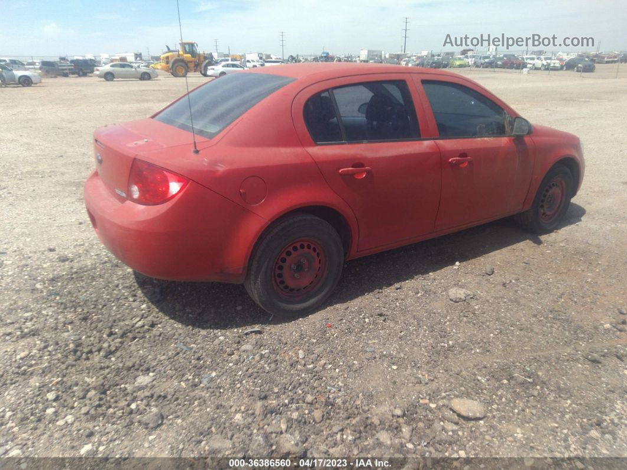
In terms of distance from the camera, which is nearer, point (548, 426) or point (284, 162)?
point (548, 426)

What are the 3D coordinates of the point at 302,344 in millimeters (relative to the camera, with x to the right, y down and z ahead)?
(-72, 728, 3068)

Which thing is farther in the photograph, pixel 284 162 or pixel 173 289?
pixel 173 289

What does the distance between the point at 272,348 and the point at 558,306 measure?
2209mm

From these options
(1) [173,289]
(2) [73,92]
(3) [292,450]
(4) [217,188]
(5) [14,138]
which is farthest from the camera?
(2) [73,92]

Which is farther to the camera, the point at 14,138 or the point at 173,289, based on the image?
the point at 14,138

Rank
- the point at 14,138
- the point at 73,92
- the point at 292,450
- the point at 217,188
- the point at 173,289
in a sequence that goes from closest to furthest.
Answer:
the point at 292,450 → the point at 217,188 → the point at 173,289 → the point at 14,138 → the point at 73,92

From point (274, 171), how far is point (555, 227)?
3607 millimetres

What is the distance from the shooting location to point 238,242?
2957 millimetres

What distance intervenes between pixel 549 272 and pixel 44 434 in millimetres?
3912

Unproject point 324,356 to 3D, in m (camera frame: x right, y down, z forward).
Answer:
(0.07, 0.77, 2.95)

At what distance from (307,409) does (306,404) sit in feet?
0.14

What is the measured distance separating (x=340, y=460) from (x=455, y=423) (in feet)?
2.17

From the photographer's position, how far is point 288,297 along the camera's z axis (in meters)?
3.35

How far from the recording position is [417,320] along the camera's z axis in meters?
3.36

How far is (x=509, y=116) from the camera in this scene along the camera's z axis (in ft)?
14.0

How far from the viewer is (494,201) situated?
4.28 meters

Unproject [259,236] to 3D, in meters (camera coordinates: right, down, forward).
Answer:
(-0.35, 0.01, 3.02)

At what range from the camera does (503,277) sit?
4.00m

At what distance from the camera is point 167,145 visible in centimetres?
297

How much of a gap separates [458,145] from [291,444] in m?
2.70

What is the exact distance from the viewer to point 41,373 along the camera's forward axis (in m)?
2.71

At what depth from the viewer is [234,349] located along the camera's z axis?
9.91ft
